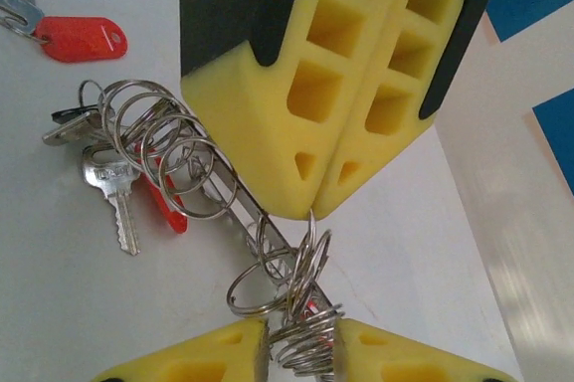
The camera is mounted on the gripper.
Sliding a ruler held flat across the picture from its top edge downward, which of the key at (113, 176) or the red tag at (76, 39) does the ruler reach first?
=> the red tag
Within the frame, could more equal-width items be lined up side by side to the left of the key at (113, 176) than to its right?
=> no
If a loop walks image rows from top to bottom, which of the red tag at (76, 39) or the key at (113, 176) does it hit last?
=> the key
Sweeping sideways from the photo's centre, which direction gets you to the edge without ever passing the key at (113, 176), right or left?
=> right
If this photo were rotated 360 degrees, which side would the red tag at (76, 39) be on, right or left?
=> left
